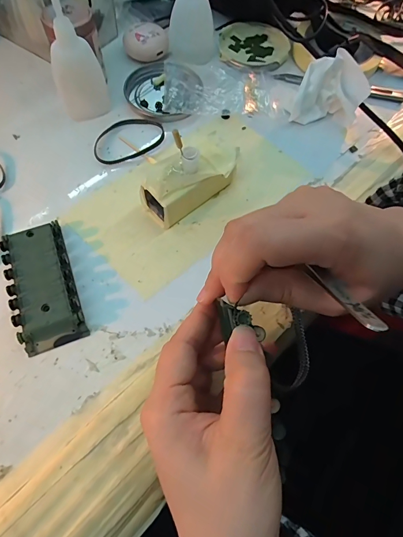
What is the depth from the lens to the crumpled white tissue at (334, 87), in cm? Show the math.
Edge pixels: (296, 92), (369, 92)
Actual span parallel to the image plane ≈ 7.1 cm
Span in pixels = 369 - 296 = 73 px
Focal length ≈ 330 px
Depth = focal length * actual span / span in pixels = 330 * 7.1 / 73 = 32.1 cm
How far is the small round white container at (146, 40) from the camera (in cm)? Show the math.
Edge pixels: (122, 42), (168, 42)
Actual span parallel to the image plane ≈ 4.9 cm
Span in pixels = 168 - 122 = 46 px
Depth = focal length * actual span / span in pixels = 330 * 4.9 / 46 = 35.2 cm
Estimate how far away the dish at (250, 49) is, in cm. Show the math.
Edge pixels: (218, 44), (290, 48)
Actual span parallel to the image plane ≈ 8.3 cm
Span in pixels = sqrt((290 - 218)^2 + (48 - 44)^2) = 72 px
Depth = focal length * actual span / span in pixels = 330 * 8.3 / 72 = 38.0 cm
